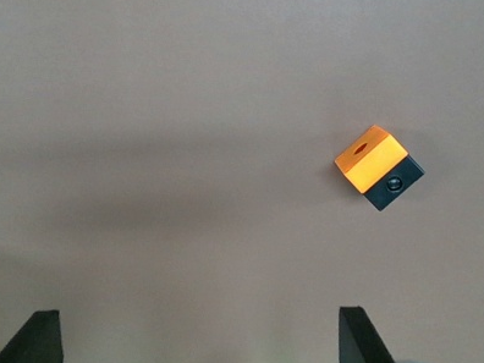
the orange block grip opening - 0.071 m
